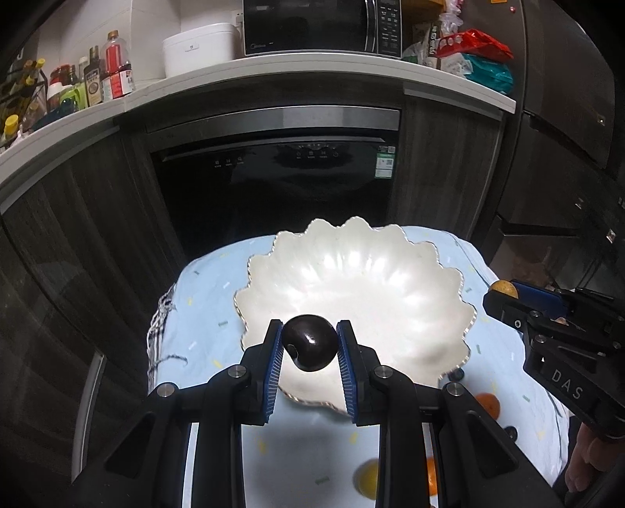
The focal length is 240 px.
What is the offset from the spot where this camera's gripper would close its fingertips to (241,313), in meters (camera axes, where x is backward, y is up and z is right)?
(-0.117, -0.016, -0.074)

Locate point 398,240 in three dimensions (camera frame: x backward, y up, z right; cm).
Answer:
(-34.9, 4.0, 13.5)

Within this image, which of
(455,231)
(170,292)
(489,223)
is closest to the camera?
(170,292)

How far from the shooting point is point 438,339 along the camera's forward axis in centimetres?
25.7

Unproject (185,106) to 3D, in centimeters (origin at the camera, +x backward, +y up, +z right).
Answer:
(-38.1, 34.2, -26.7)

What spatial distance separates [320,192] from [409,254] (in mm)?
303

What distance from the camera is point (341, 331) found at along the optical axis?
4.37 inches

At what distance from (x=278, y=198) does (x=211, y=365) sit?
0.422m

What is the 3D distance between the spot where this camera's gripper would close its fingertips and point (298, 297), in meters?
0.202

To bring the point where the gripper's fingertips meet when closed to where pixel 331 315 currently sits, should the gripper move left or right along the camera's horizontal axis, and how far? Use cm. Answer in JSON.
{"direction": "right", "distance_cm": 2.9}

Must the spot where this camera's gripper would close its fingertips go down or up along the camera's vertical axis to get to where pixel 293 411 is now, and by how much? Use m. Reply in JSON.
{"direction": "down", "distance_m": 0.123}

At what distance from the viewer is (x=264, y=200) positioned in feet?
1.868

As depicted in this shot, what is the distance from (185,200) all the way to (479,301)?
0.677 m

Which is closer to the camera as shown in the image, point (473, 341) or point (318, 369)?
point (318, 369)

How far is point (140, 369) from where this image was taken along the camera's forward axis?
430mm

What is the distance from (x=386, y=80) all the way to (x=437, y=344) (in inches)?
19.64

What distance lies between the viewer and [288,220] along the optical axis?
61.5cm

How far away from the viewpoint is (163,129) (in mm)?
404

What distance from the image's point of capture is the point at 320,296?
337 millimetres

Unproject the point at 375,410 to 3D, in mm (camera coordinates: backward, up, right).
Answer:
(-60, -43, 19)

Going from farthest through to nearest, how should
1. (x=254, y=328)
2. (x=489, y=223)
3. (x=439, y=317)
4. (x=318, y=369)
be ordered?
(x=489, y=223) > (x=439, y=317) > (x=254, y=328) > (x=318, y=369)

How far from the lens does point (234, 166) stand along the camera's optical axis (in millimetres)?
498

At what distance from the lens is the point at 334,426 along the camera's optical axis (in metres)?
0.213

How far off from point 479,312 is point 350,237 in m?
0.243

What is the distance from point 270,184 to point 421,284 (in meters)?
0.400

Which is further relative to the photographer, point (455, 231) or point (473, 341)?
point (455, 231)
